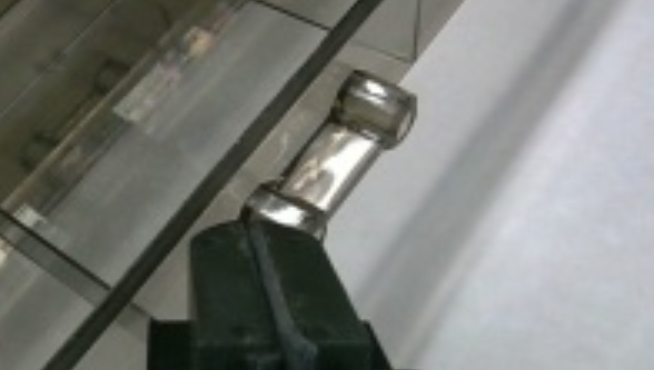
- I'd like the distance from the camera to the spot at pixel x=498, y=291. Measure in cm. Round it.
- 16 cm
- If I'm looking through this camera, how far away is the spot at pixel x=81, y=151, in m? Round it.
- 0.18 m
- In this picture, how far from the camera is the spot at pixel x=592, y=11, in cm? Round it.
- 20 cm
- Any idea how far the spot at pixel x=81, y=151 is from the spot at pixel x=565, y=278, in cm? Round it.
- 11 cm
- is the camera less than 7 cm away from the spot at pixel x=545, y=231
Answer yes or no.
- No
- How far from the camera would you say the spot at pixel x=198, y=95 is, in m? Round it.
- 0.19 m
